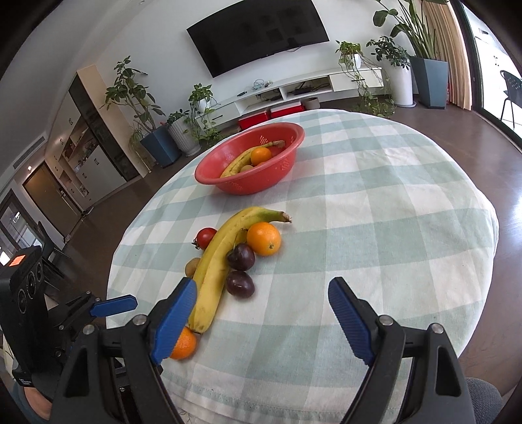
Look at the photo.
how far apart the banana at column 219, row 261 and the TV cabinet at column 310, row 88
[centimeters] Round it. -> 214
How wide is one of the plums, for grasping purposes in centimeters? Round it. -> 3
Please tell me the depth of the red basket as seen from the camera. [centimeters] Round it. -> 35
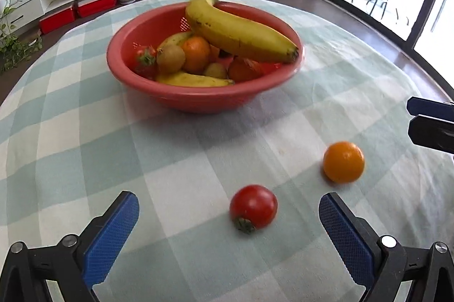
how far apart the round desk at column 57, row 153 and the red bowl at column 200, row 98
[centimeters] Round it. -> 15
Please tell me the depth of the red bowl as seen from the camera. [centimeters] Round it. -> 14
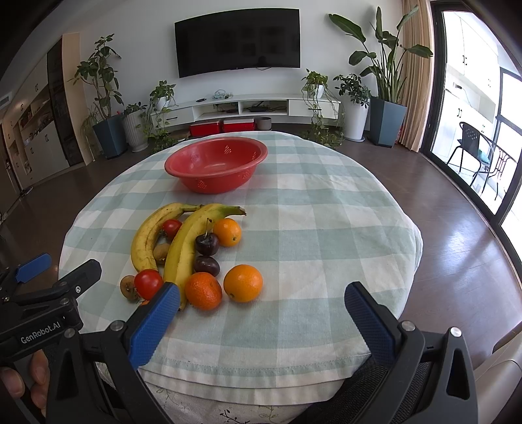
how far apart the red bowl at column 215, row 165 and the dark cherries at column 206, row 245
[centimeters] Round it. -> 26
Please tell me the depth of the orange as seen from the camera. [centimeters] Round it. -> 19
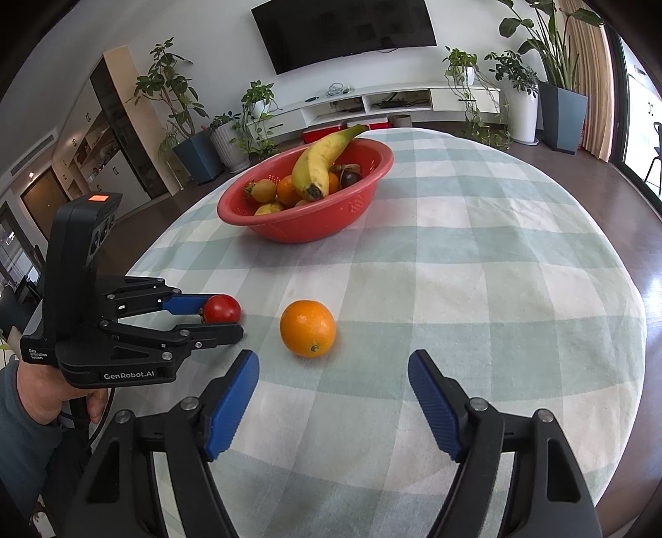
Please tell me the depth of the orange as seen from the camera. [centimeters] Round it. -> 15
